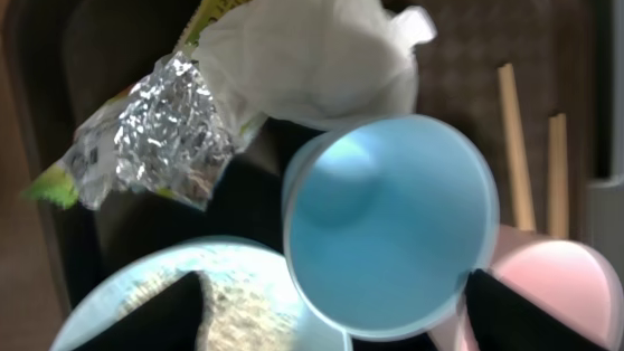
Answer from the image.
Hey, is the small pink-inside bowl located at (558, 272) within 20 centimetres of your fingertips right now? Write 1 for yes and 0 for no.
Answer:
1
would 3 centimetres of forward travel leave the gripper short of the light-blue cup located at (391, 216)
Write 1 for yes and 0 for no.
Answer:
1
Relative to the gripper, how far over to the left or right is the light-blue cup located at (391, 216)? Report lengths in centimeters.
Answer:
To line the gripper up with the light-blue cup located at (391, 216), it needs to move 2.6 centimetres right.
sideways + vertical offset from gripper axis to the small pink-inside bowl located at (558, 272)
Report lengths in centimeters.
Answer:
The alignment correction needed for the small pink-inside bowl located at (558, 272) in the tool frame is 9.5 centimetres right and 3.7 centimetres down.
